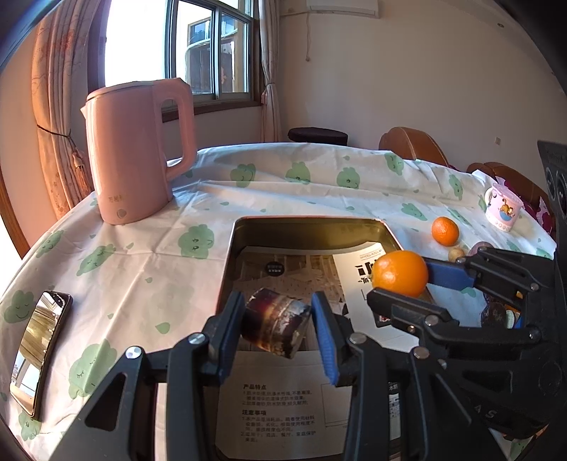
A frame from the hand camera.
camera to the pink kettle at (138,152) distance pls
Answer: about 24.5 cm
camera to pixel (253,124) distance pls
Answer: about 193.6 cm
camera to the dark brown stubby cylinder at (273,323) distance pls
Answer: about 9.9 cm
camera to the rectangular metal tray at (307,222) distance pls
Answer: about 20.6 cm
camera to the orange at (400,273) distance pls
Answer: about 11.1 cm
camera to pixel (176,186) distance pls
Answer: about 36.5 cm
